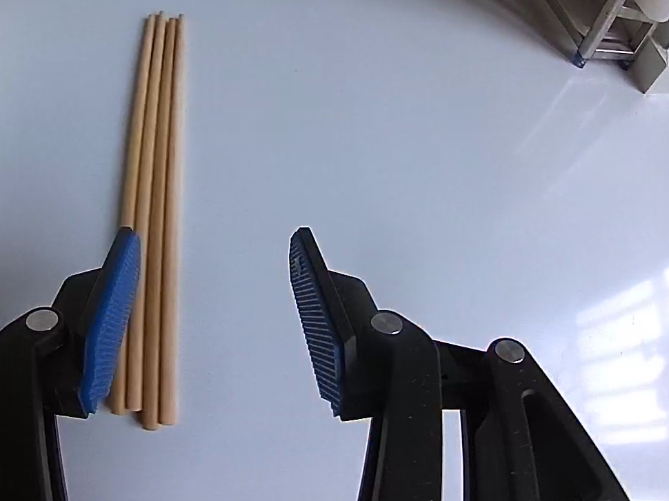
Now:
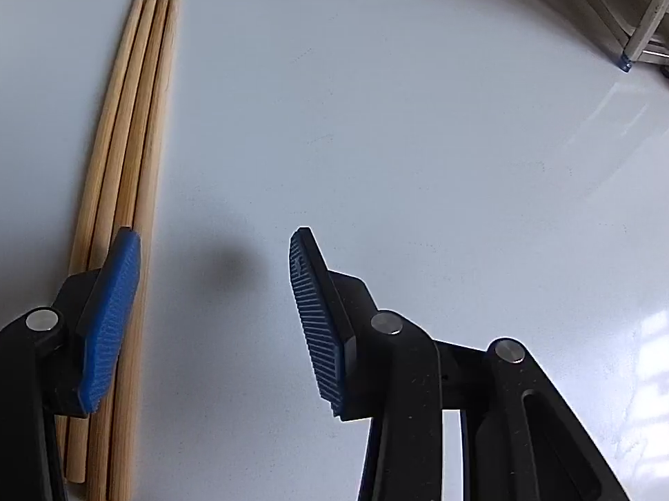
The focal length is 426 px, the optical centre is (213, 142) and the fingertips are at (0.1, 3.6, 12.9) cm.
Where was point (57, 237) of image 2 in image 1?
[94, 243]
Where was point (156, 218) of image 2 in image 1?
[181, 218]
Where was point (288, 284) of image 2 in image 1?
[289, 283]
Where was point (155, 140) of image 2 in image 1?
[176, 154]
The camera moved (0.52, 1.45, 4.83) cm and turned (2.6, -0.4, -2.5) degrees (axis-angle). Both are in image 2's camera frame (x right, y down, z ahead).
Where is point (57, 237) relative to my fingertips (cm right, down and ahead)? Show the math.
In image 1: (94, 243)
Lens distortion: too large to triangulate
Depth by eye: about 14.9 cm
Right of the camera: about -5.8 cm
Down from the camera: about 3.5 cm
From the fingertips = (right, down, depth) - fingertips = (-5.8, 3.5, 14.9) - (0.1, 3.6, 12.9) = (-5.9, -0.1, 2.0) cm
Would the fingertips close on that exact spot? no
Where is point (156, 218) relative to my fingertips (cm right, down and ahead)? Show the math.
In image 1: (181, 218)
Lens distortion: small
With the camera's turn undone = (181, 218) rotated by (-2.6, 0.4, 2.5) degrees = (180, 237)
Disparity in x = 180 - 156 = 24 px
Pixels from centre = 180 - 213 = -33 px
Depth = (focal length * move right - pixels from centre * move ahead) / disparity = (426 * 0.52 - (-33) * 4.83) / 24 = (221.52 - (-159.39)) / 24 = 380.91 / 24 = 15.9 cm
Right of the camera = (x - centre x) * depth / focal length = (156 - 213) * 15.9 / 426 = -2.1 cm
Down from the camera = (y - centre y) * depth / focal length = (218 - 142) * 15.9 / 426 = 2.8 cm
From the fingertips = (right, down, depth) - fingertips = (-2.1, 2.8, 15.9) - (0.1, 3.6, 12.9) = (-2.2, -0.8, 3.0) cm
Would the fingertips close on that exact spot? no
